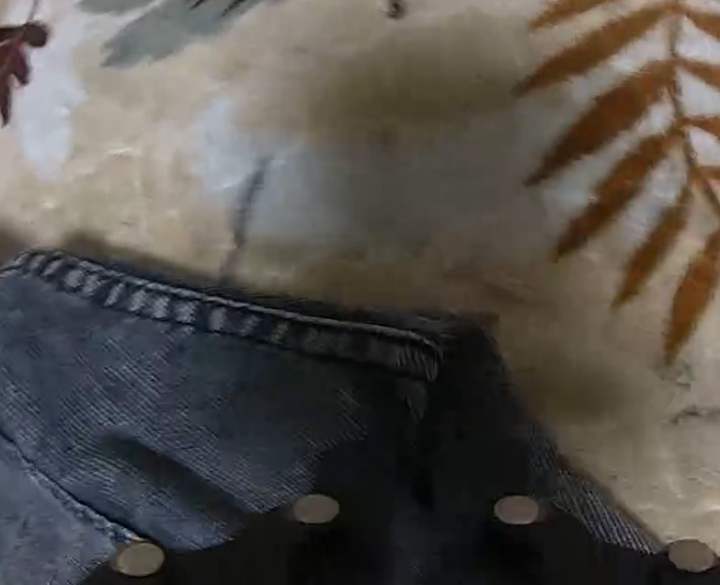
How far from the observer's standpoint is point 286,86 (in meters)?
0.158

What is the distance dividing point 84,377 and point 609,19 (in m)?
0.175

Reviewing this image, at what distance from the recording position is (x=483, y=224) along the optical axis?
0.138 meters

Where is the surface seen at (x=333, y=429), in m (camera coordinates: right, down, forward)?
(-0.006, 0.030, 0.123)

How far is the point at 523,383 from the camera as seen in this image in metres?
0.130

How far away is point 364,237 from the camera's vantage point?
14.5 centimetres

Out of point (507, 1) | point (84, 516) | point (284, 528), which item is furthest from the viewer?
point (507, 1)

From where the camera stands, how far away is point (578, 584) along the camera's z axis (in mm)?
61

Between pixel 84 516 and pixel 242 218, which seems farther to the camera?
pixel 242 218

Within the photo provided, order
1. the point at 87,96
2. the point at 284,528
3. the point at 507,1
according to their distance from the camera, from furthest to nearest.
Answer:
the point at 87,96
the point at 507,1
the point at 284,528

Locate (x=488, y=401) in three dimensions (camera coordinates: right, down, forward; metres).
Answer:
(0.025, 0.021, 0.106)

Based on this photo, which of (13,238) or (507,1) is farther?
(13,238)

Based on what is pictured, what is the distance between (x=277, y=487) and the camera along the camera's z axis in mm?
124

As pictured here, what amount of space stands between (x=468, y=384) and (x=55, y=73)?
0.199 metres

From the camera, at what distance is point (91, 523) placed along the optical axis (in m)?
0.125

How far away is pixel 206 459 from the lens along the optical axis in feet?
0.426

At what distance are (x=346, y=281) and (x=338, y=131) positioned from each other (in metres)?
0.042

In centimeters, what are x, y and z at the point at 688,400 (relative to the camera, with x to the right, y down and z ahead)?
(7.8, 2.7, 11.7)

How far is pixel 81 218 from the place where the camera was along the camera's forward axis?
17.5 cm

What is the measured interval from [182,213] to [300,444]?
0.078m

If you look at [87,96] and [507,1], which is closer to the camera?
[507,1]

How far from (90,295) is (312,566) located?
104mm

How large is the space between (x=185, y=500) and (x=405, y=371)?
0.199 ft
